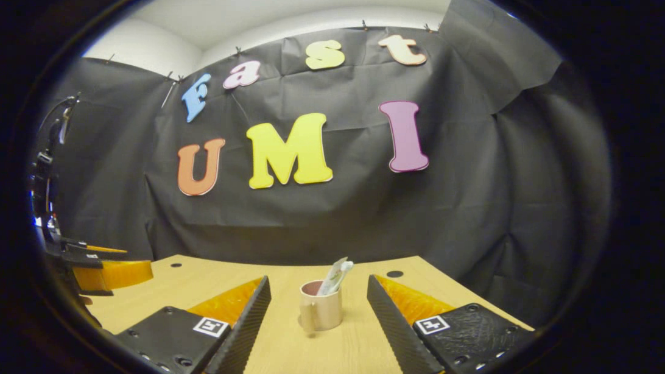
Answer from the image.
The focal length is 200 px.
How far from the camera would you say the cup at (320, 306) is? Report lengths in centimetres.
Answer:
It's about 28.0cm away.
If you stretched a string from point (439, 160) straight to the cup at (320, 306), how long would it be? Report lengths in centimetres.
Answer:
Roughly 64.3cm in a straight line.
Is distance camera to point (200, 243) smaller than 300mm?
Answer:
nope
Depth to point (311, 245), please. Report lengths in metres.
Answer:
Roughly 0.717m.
